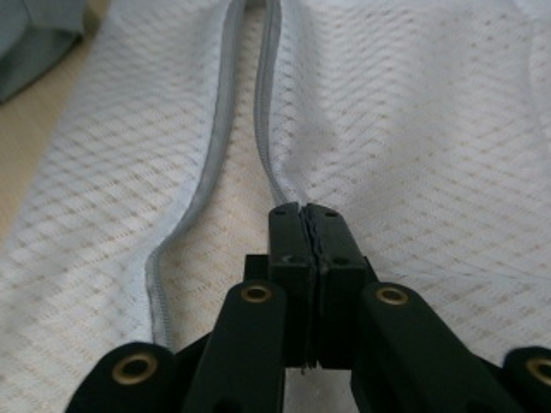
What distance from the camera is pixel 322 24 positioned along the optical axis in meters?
0.17

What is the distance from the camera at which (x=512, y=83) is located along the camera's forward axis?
15.6 cm

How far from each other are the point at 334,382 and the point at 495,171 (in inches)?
3.87

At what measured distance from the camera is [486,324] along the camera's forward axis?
115mm

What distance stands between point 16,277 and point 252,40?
0.425ft

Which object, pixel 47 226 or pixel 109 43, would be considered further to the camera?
pixel 109 43

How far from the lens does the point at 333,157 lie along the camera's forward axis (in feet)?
0.46

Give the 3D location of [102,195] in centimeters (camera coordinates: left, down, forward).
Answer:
(6.3, -0.4, 13.4)

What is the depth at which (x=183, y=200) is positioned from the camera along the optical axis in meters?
0.13

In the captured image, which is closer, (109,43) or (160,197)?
(160,197)

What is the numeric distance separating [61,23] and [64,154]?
59mm

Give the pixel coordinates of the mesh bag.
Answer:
[433,110]

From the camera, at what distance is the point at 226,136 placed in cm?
14.1

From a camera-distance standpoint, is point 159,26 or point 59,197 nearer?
point 59,197

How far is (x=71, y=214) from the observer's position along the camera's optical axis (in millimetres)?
131

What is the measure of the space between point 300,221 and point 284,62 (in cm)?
7.8

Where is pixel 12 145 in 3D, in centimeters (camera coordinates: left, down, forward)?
(10.6, -2.5, 14.7)

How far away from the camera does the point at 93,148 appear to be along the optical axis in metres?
0.14
